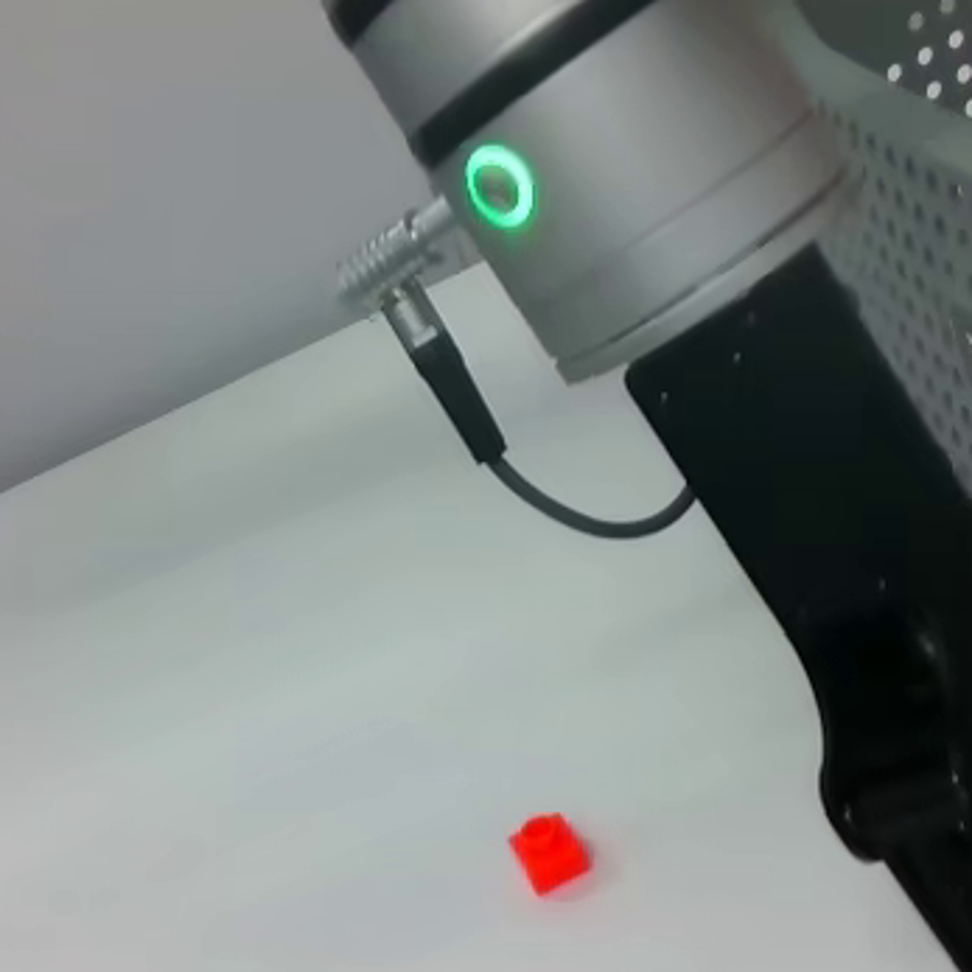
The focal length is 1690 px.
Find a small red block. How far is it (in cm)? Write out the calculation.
Location: (556, 855)
Endpoints: (534, 818), (567, 880)
Span in the image = sqrt((567 - 534)**2 + (880 - 818)**2) = 70 px
Physical span ~ 1.8 cm
Depth = focal length * physical span / span in the image = 1690 * 1.8 / 70 = 43.5 cm
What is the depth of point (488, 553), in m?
0.595
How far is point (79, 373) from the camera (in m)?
0.814
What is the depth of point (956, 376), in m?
0.386
